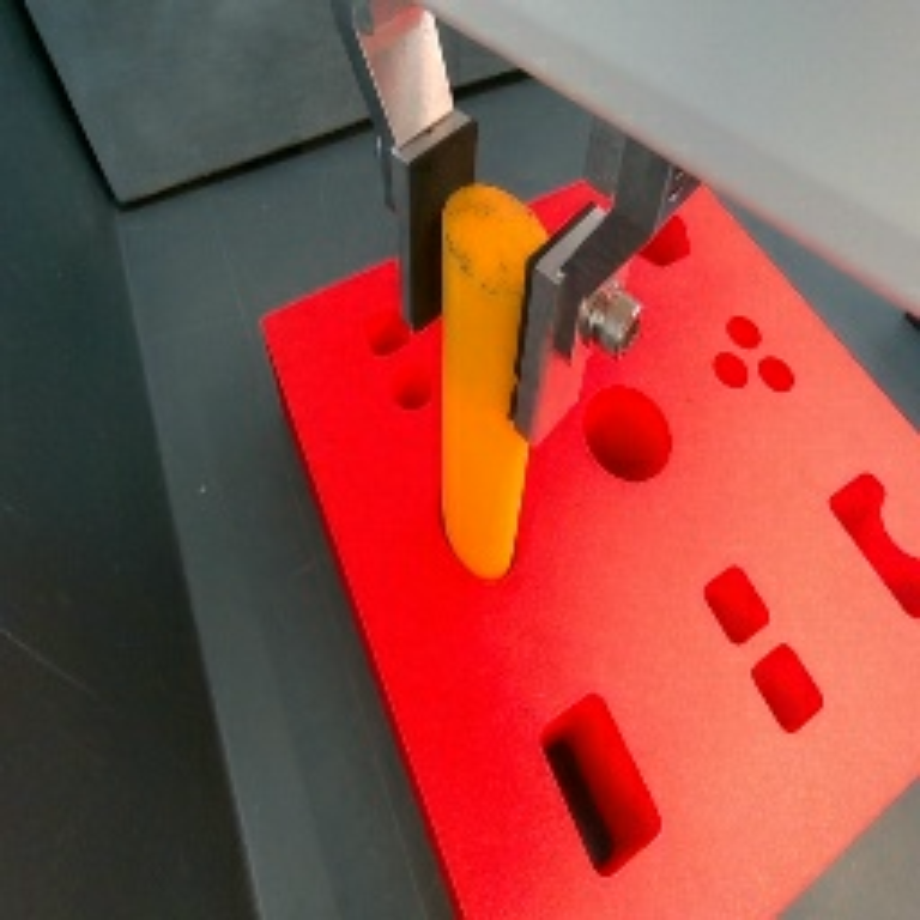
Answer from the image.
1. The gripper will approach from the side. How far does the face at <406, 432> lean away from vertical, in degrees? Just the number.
89
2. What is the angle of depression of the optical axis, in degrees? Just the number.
57
